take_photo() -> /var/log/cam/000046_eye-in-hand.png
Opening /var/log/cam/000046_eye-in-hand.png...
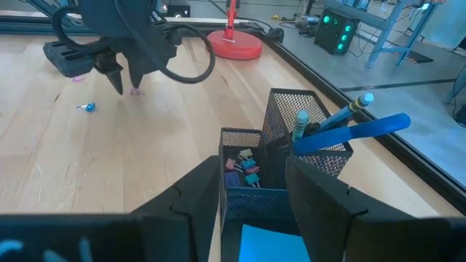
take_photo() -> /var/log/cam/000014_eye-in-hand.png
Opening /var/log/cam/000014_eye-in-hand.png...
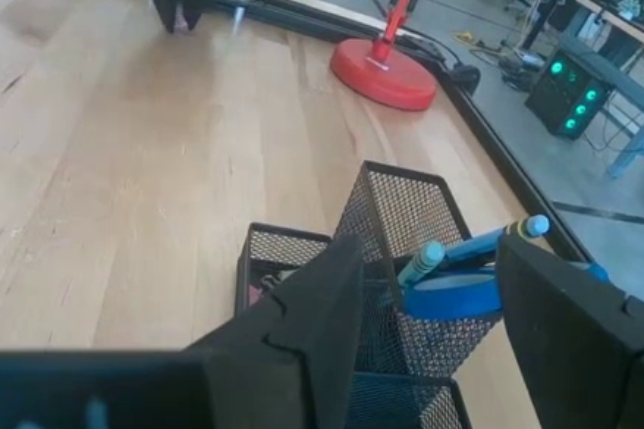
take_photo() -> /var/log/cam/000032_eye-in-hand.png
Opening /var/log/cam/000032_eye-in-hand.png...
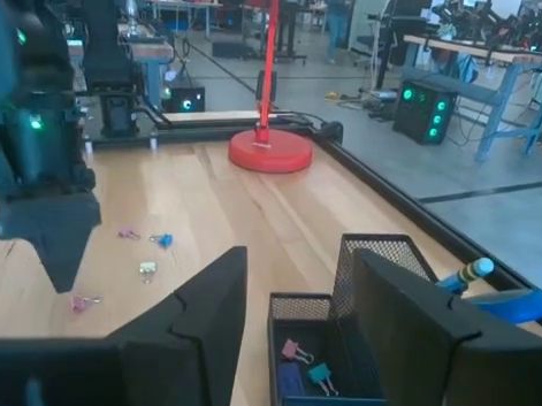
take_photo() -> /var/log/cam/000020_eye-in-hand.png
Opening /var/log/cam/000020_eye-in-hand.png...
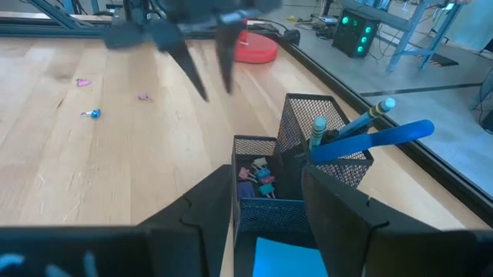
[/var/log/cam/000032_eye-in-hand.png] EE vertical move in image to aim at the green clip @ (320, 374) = down
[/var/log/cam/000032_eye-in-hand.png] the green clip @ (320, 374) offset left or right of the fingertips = right by 2.8 cm
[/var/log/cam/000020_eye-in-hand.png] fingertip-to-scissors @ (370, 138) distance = 10.2 cm
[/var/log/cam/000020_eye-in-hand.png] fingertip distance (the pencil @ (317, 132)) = 11.1 cm
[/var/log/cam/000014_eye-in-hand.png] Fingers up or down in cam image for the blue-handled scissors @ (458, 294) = down
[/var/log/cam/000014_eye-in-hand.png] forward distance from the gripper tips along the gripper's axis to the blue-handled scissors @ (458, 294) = 4.2 cm
